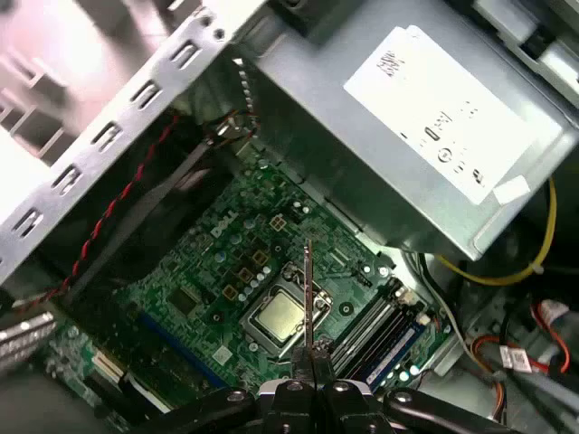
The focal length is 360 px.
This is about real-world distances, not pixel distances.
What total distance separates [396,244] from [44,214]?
0.642ft

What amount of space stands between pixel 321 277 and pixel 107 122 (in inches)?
8.05

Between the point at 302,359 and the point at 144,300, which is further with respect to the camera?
the point at 144,300

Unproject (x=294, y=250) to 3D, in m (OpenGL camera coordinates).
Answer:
(0.005, -0.023, -0.295)

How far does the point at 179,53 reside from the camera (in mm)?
137

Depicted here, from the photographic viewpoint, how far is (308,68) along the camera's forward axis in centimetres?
15.6

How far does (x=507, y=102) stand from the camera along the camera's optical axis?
0.159 m

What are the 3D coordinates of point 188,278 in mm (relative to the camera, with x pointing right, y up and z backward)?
(-81, -46, -292)

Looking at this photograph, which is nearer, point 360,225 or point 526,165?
point 526,165

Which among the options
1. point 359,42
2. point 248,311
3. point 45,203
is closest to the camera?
point 45,203

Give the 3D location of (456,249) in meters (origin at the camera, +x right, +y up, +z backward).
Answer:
(0.075, -0.012, -0.160)

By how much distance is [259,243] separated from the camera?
0.294 meters

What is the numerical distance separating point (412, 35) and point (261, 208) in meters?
0.174

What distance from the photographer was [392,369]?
0.291 metres

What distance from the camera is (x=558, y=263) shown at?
27.1 centimetres

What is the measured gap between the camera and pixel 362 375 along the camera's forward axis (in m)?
0.289

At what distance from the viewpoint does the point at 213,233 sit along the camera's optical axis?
29.4cm

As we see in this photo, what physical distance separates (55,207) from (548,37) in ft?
0.698

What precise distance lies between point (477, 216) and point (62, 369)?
0.317 m

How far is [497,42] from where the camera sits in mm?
159

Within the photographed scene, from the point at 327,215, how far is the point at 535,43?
17.8 cm

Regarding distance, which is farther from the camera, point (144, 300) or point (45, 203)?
point (144, 300)

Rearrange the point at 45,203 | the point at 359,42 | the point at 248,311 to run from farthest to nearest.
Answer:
the point at 248,311, the point at 359,42, the point at 45,203
